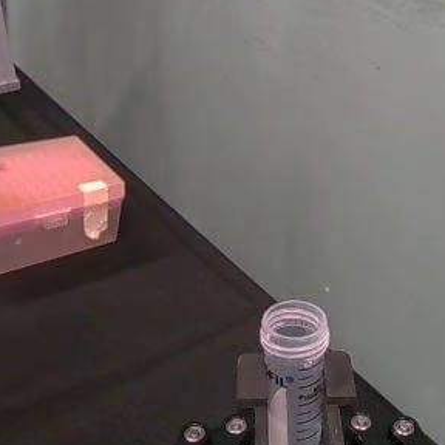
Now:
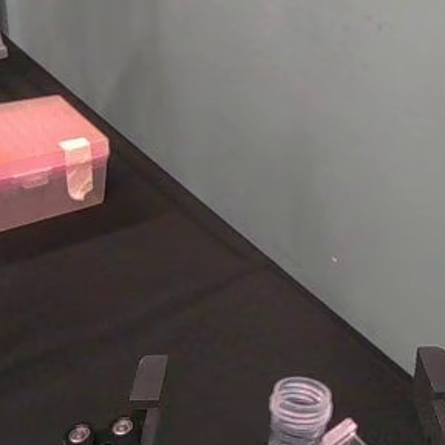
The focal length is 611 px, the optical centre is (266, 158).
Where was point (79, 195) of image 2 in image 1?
[94, 234]
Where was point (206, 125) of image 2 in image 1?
[205, 153]
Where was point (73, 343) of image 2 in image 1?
[91, 381]
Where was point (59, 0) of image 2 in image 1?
[62, 23]
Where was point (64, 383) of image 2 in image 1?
[84, 421]
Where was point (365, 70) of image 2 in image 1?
[363, 109]
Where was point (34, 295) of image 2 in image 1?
[54, 333]
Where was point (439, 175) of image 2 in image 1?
[432, 213]
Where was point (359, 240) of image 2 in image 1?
[352, 272]
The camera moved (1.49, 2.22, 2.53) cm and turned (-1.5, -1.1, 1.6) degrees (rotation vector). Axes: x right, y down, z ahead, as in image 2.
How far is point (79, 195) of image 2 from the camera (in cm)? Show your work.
In image 1: (94, 234)
Lens distortion: small
Corrected for the turn = (94, 234) rotated by (1.5, 1.1, -1.6) degrees = (109, 222)
Disparity in x = 109 - 79 = 30 px
Pixels from centre = 109 - 266 = -157 px
Depth = (focal length × move right - pixels from centre × move ahead) / disparity = (611 × 1.49 - (-157) × 2.53) / 30 = (910.39 - (-397.21)) / 30 = 1307.6 / 30 = 43.6 cm
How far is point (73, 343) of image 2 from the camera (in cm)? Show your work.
In image 1: (91, 381)
Lens distortion: small
Corrected for the turn = (91, 381) rotated by (1.5, 1.1, -1.6) degrees = (111, 366)
Disparity in x = 111 - 73 = 38 px
Pixels from centre = 111 - 266 = -155 px
Depth = (focal length × move right - pixels from centre × move ahead) / disparity = (611 × 1.49 - (-155) × 2.53) / 38 = (910.39 - (-392.15)) / 38 = 1302.54 / 38 = 34.3 cm
